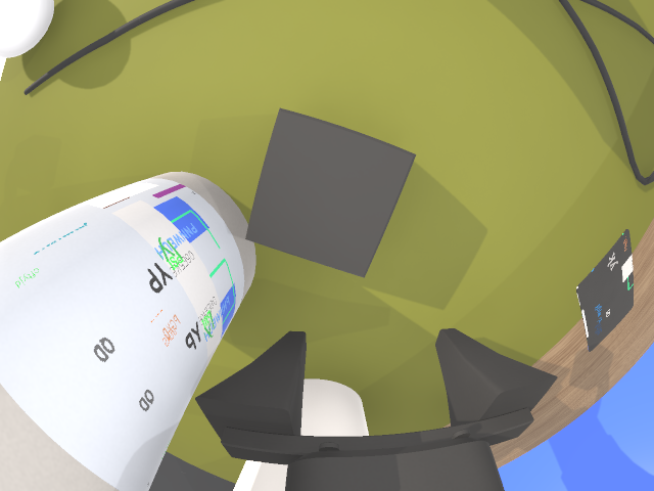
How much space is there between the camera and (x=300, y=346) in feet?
0.285

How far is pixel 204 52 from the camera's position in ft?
0.246

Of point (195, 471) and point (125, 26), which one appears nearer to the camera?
point (125, 26)

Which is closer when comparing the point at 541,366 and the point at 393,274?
the point at 393,274

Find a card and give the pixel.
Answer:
[607,292]

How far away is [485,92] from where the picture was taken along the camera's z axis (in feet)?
0.246

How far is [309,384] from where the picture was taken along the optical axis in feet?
0.425

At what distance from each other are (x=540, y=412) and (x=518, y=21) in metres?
0.278

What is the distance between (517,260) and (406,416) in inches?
4.70

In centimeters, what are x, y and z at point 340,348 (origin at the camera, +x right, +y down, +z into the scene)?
(0.7, 4.9, 12.3)

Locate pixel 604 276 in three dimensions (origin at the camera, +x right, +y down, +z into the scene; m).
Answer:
(0.164, 0.018, 0.099)

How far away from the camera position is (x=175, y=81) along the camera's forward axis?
7.9cm

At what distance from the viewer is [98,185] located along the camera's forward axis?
0.318 feet

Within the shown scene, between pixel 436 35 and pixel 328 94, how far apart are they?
0.149ft

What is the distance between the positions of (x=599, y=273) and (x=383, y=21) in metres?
0.167

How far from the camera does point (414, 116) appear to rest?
82mm

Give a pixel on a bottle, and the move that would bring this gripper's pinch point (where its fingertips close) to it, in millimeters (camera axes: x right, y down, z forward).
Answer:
(113, 329), offset (-55, -22, -65)

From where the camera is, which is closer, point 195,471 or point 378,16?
point 378,16

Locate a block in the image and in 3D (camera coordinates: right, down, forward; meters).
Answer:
(326,192), at (0.000, -0.014, 0.072)

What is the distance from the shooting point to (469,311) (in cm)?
11.1
